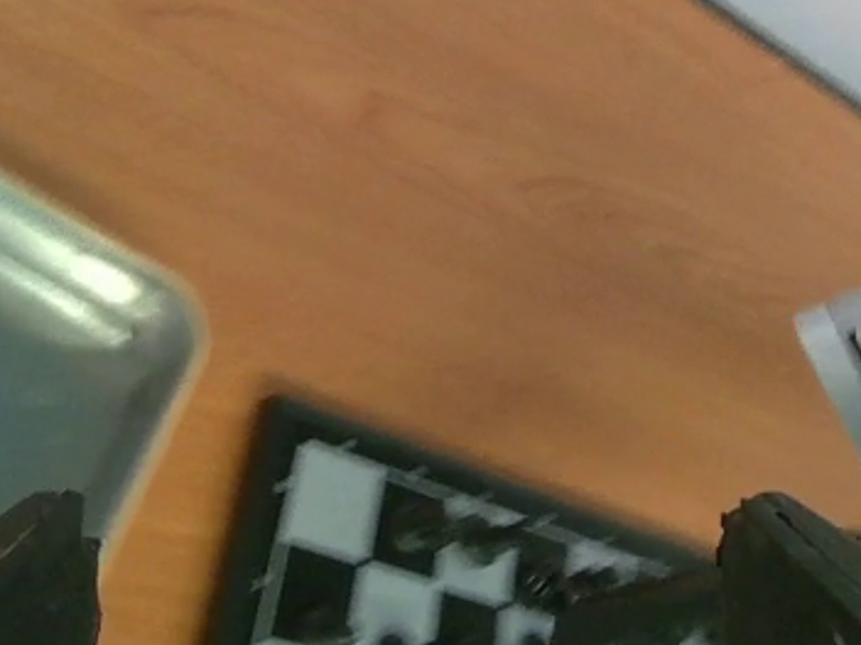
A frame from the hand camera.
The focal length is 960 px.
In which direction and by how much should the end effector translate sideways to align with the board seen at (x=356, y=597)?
left by 17mm
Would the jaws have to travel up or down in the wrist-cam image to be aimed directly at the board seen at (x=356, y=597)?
down
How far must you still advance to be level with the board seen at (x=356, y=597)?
around 165mm
